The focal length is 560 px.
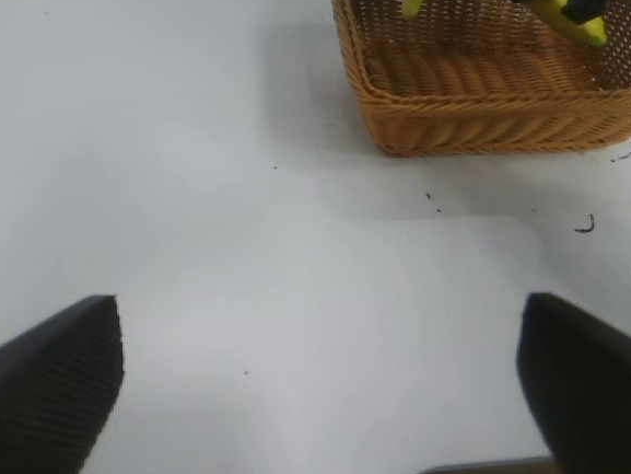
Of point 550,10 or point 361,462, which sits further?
point 550,10

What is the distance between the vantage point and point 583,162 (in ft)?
1.301

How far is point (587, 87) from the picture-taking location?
423mm

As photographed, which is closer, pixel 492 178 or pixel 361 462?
pixel 361 462

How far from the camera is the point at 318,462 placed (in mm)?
280

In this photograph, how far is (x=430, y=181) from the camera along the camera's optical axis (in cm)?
38.0

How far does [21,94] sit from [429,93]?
29.4cm

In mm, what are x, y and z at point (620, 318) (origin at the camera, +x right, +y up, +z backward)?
(177, -47, -328)

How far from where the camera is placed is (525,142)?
380 mm

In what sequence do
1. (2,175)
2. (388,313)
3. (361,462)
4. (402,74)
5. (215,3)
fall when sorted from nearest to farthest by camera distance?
1. (361,462)
2. (388,313)
3. (2,175)
4. (402,74)
5. (215,3)

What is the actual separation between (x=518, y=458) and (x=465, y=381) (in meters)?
0.043

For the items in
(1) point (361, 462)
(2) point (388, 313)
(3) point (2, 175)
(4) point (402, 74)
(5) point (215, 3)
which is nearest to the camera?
(1) point (361, 462)

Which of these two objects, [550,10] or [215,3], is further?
[215,3]

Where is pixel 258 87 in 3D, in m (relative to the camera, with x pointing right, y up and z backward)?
(-0.043, 0.114, -0.427)

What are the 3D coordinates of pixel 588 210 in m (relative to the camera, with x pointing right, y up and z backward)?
(0.181, 0.017, -0.372)

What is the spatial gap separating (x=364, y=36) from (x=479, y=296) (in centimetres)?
22.4

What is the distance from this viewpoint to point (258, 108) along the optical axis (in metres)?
0.414

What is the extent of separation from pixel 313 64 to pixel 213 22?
94 millimetres

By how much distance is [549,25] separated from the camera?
35.5cm

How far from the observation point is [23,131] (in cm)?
38.9

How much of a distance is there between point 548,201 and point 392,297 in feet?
0.435

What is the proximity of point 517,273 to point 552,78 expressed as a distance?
17.6 cm

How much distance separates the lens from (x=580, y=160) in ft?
1.305
